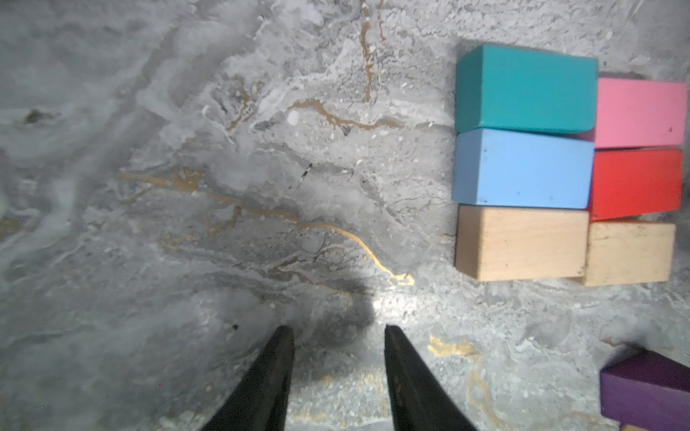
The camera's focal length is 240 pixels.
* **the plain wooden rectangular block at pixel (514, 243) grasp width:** 3 cm
